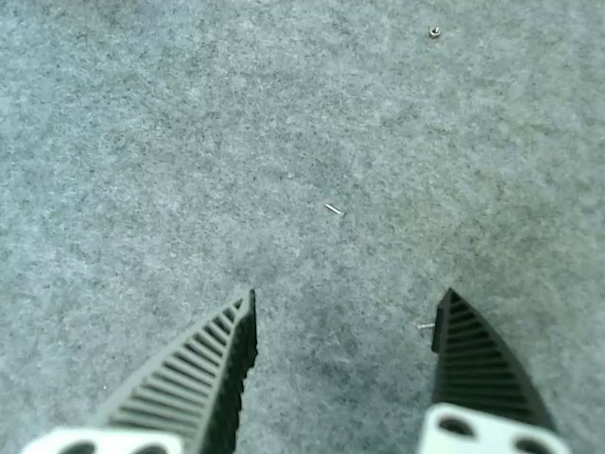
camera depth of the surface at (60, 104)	17.0 cm
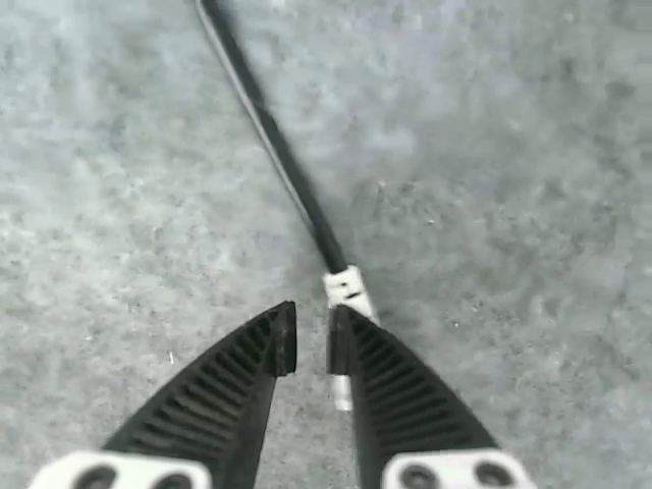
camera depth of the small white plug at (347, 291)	12.8 cm
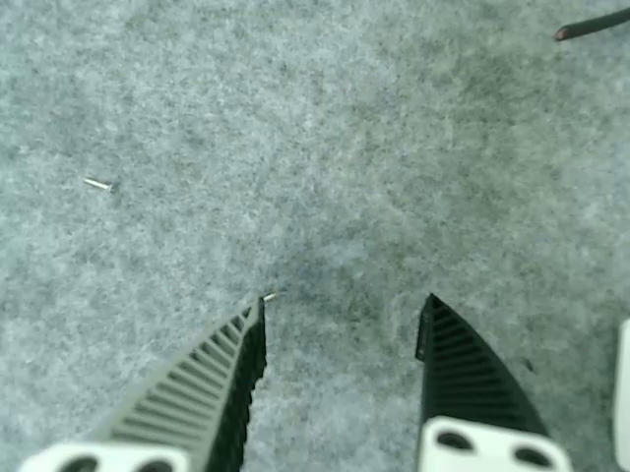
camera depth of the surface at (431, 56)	11.9 cm
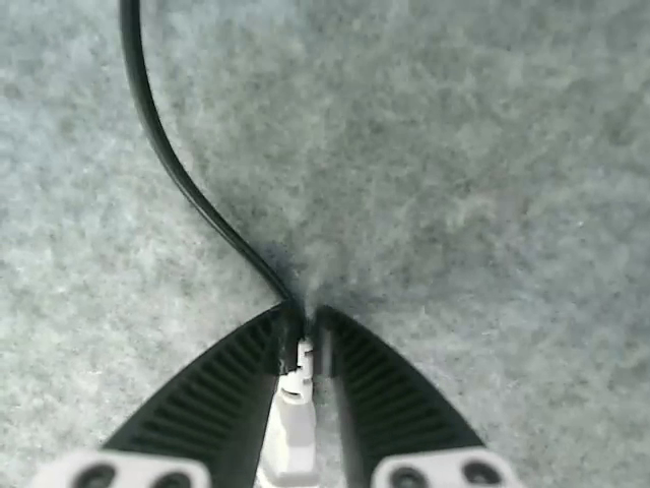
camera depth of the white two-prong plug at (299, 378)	12.1 cm
